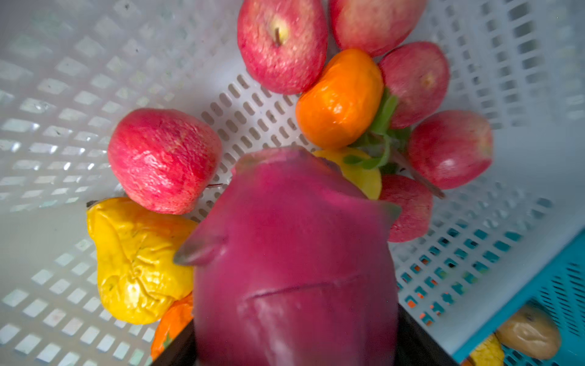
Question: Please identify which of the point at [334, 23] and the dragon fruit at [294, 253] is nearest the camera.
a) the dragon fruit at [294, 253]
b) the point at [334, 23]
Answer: a

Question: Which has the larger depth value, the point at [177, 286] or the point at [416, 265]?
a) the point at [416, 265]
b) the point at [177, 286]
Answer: a

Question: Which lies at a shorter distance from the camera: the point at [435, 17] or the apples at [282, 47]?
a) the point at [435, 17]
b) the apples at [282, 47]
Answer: b

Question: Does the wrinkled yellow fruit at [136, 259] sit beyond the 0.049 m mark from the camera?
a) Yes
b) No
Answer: a

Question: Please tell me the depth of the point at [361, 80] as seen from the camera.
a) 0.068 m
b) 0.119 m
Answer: b

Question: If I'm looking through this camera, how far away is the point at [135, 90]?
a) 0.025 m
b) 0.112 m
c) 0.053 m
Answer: b

